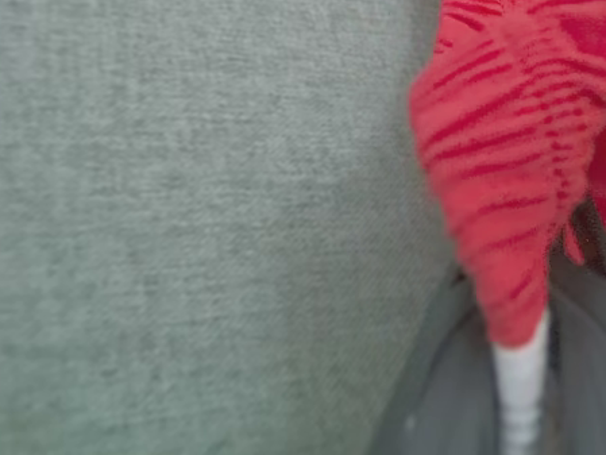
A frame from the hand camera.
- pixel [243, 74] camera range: 131 mm.
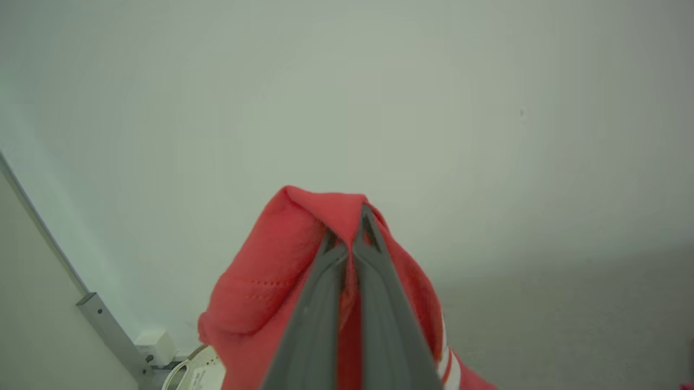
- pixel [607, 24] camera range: 389 mm.
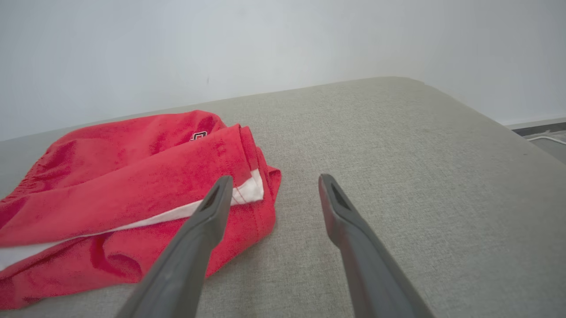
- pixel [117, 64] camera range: 505 mm.
